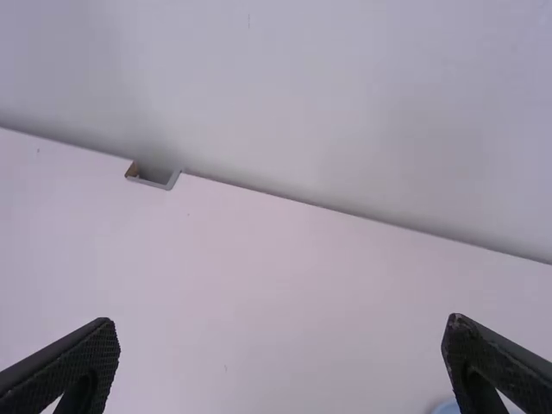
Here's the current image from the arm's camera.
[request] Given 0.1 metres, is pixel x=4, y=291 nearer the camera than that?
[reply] No.
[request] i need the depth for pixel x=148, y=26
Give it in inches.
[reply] 12.1 inches.
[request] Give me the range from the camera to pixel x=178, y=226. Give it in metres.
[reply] 0.393 metres.
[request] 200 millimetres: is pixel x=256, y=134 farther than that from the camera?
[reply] Yes.
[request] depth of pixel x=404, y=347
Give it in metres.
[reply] 0.335 metres.
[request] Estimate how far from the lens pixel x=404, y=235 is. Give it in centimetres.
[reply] 41.1 centimetres.
